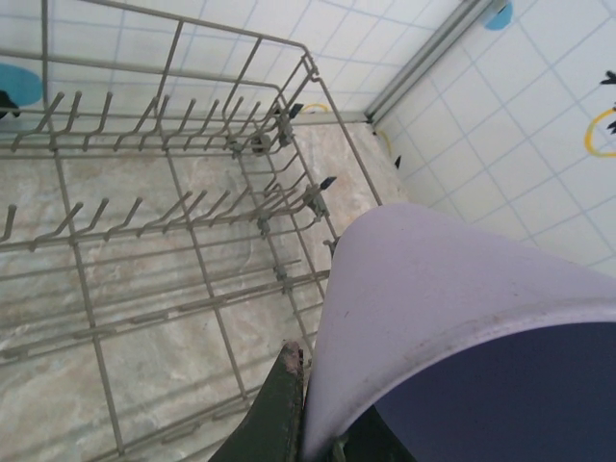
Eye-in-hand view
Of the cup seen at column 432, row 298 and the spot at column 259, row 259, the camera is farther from the spot at column 259, row 259.
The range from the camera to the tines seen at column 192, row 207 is 39.8 centimeters.
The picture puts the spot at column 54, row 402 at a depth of 30.7 centimeters.
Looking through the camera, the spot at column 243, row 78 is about 53.6 centimeters away.
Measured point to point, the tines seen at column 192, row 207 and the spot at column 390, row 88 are 51.9 centimeters apart.
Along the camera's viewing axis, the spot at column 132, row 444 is 32.0 centimeters out.
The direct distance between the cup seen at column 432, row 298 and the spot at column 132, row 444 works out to 34.8 centimeters.
